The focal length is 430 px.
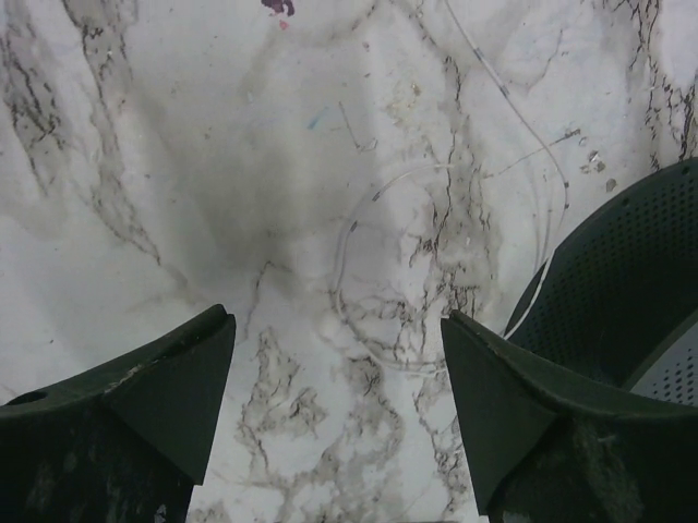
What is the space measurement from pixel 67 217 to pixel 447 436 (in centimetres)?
21.7

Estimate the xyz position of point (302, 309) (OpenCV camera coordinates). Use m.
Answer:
(-0.021, 0.019, 0.183)

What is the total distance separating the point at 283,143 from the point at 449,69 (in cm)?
6.4

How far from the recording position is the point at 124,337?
170 mm

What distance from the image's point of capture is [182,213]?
0.152 m

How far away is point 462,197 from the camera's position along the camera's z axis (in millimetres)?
174

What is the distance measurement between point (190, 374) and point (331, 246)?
7.7 centimetres

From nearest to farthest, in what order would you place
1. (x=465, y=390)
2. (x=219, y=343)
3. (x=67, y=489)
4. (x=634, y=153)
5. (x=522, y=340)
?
(x=67, y=489)
(x=465, y=390)
(x=219, y=343)
(x=634, y=153)
(x=522, y=340)

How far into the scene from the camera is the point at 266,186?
15.4 centimetres

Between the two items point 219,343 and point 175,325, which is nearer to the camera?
point 219,343

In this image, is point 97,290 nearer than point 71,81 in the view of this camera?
No

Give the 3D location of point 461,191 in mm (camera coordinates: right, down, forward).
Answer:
(44, -30, 173)

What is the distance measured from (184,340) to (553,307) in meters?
0.167

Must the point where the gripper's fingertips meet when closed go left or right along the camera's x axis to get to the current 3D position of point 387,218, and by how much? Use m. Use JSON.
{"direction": "right", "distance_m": 0.020}

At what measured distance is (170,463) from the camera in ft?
0.328

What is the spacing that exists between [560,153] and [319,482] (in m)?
0.209

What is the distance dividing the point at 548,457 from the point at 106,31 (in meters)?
0.152

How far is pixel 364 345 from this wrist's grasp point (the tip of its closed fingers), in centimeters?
5.5

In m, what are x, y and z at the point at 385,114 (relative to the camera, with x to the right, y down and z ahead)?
(0.012, -0.053, 0.152)

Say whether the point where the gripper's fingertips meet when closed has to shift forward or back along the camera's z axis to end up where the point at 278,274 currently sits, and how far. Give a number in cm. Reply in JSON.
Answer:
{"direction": "forward", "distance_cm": 2.3}

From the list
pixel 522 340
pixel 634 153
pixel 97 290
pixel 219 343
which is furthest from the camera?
pixel 522 340

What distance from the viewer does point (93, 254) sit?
0.152 meters

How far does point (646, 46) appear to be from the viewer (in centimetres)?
16.1

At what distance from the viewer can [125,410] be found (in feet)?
0.266

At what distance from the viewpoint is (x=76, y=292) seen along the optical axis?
0.516 ft

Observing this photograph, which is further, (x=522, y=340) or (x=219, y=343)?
(x=522, y=340)

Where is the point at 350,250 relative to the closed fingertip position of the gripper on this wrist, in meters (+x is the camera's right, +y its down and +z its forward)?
(0.005, -0.025, 0.025)
